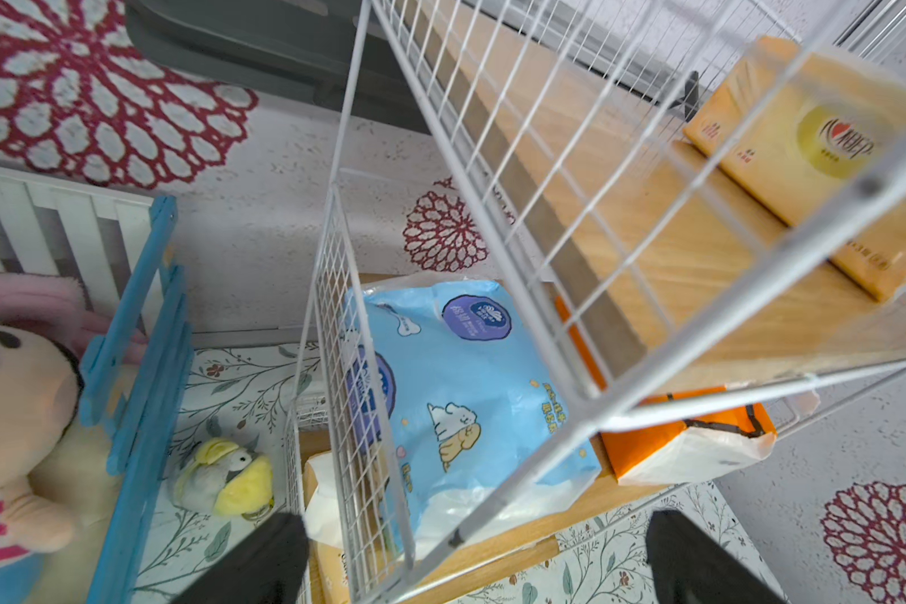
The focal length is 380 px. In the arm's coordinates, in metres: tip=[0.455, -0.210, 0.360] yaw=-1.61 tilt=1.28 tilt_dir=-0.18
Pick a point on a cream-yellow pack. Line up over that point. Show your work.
Cream-yellow pack: pixel (828, 124)
Where the gripper would land: (487, 531)
Error right in the picture ≈ 0.120 m
Error up in the picture ≈ 0.145 m
Picture right, in the arm's axes = (cos(yaw), sin(yaw)) = (cos(-1.61), sin(-1.61)) = (-0.039, -0.999)
Picture up, in the arm's axes = (-sin(yaw), cos(yaw)) = (0.999, -0.039)
Move = error right * picture right + error up * picture up = 0.120 * (-0.039, -0.999) + 0.145 * (0.999, -0.039) = (0.140, -0.126) m
Goal = tip + move = (0.455, -0.210) + (0.140, -0.126) = (0.595, -0.336) m
Length of the move = sqrt(0.140^2 + (-0.126)^2) = 0.188 m
Already lined up (within 0.02 m)? 0.188 >= 0.02, so no
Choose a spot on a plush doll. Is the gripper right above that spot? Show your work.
Plush doll: pixel (39, 530)
Where the gripper would land: (487, 531)
Error right in the picture ≈ -0.177 m
Error up in the picture ≈ 0.040 m
Picture right, in the arm's axes = (cos(yaw), sin(yaw)) = (cos(-1.61), sin(-1.61)) = (-0.039, -0.999)
Picture up, in the arm's axes = (-sin(yaw), cos(yaw)) = (0.999, -0.039)
Move = error right * picture right + error up * picture up = -0.177 * (-0.039, -0.999) + 0.040 * (0.999, -0.039) = (0.047, 0.175) m
Goal = tip + move = (0.455, -0.210) + (0.047, 0.175) = (0.502, -0.035) m
Length of the move = sqrt(0.047^2 + 0.175^2) = 0.181 m
Lined up (within 0.02 m)? 0.181 >= 0.02, so no
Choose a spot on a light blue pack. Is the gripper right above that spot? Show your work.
Light blue pack: pixel (473, 402)
Where the gripper would land: (487, 531)
Error right in the picture ≈ 0.019 m, after correcting for the viewing angle (in raw pixels, the point is left of the landing spot)
Error up in the picture ≈ 0.073 m
Picture right, in the arm's axes = (cos(yaw), sin(yaw)) = (cos(-1.61), sin(-1.61)) = (-0.039, -0.999)
Picture up, in the arm's axes = (-sin(yaw), cos(yaw)) = (0.999, -0.039)
Move = error right * picture right + error up * picture up = 0.019 * (-0.039, -0.999) + 0.073 * (0.999, -0.039) = (0.072, -0.022) m
Goal = tip + move = (0.455, -0.210) + (0.072, -0.022) = (0.527, -0.232) m
Length of the move = sqrt(0.072^2 + (-0.022)^2) = 0.075 m
Lined up (within 0.02 m)? 0.075 >= 0.02, so no
